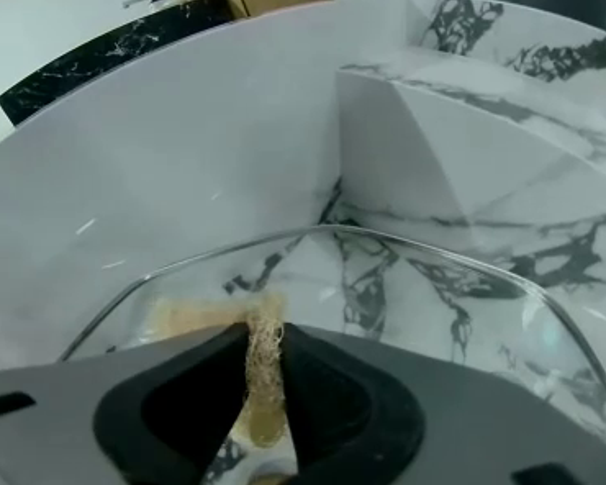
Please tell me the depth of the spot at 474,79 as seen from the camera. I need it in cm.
The depth is 10.6cm.
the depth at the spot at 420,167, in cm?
That's 13.3cm.
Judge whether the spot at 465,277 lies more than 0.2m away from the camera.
no
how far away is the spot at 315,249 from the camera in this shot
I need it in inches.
Depth: 8.2in.
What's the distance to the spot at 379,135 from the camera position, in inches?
Somewhere near 5.5in.
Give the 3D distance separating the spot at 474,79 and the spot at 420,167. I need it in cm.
It comes to 5.8cm.
